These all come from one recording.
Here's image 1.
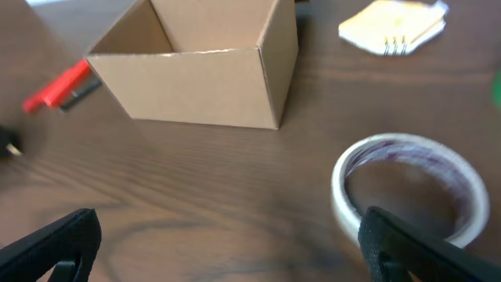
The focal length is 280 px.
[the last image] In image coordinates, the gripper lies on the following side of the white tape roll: left.
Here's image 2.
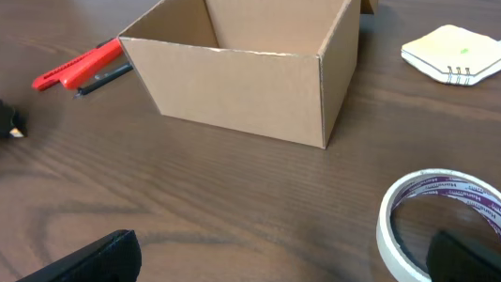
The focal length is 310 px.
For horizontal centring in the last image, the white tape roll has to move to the left.
